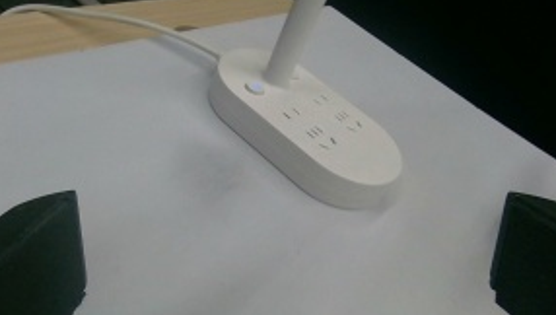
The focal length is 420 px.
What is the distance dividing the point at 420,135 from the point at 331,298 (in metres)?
0.249

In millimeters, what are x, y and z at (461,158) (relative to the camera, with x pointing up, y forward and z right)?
(-2, 448, 189)

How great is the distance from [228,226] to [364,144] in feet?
0.443

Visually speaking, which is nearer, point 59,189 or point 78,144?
point 59,189

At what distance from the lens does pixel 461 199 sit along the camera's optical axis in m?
0.395

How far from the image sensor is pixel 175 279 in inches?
9.14

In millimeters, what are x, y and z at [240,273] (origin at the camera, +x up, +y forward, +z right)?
(-70, 251, -23)

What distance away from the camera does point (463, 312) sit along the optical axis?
29.6 cm

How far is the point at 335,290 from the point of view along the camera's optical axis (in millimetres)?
268

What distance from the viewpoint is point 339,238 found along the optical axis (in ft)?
0.989

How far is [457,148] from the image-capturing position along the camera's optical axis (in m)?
0.461

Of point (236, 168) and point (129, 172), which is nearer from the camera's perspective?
point (129, 172)

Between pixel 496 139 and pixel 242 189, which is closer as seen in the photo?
pixel 242 189

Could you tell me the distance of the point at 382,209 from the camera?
343mm

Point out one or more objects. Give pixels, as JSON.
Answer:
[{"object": "white cord", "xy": [129, 22]}]

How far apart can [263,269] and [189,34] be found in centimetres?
27.7

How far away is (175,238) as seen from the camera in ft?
0.823

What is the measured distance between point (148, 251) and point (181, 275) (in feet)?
0.078
